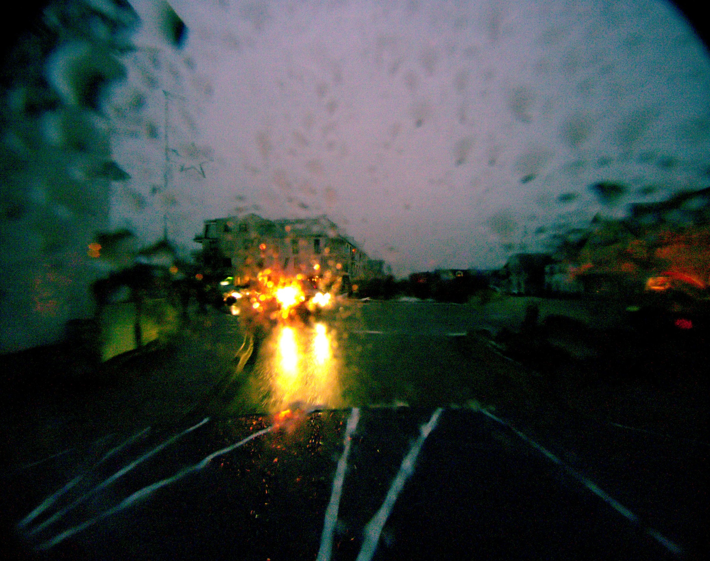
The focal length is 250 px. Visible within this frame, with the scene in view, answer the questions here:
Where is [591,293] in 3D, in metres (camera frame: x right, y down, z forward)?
(34.27, 1.46, 36.32)

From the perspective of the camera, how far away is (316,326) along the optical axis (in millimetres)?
9020

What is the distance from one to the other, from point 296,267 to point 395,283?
85.3ft

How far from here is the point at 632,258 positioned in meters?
30.0

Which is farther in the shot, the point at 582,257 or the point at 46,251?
the point at 582,257

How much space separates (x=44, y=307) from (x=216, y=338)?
3101mm

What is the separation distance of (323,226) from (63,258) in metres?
39.3

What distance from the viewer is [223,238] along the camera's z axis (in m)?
44.7

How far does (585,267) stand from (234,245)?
5685 cm

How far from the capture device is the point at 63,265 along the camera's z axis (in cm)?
496

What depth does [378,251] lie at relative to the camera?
166ft

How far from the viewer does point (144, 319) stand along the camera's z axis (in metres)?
4.76

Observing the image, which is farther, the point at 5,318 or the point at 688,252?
the point at 688,252

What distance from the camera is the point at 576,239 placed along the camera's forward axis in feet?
144

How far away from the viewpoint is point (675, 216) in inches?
974

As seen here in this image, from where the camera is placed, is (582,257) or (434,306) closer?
(434,306)

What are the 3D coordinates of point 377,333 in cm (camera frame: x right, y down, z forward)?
(66, 156, 776)

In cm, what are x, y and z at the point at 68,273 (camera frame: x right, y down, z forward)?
(-582, -20, 505)

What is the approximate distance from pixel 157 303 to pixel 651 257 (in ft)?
140

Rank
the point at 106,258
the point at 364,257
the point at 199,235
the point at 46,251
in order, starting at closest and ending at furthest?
the point at 46,251 → the point at 106,258 → the point at 199,235 → the point at 364,257

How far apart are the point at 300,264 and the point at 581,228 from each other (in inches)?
2005

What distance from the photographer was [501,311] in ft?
41.0

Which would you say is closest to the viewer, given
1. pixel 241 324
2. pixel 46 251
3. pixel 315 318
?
pixel 46 251
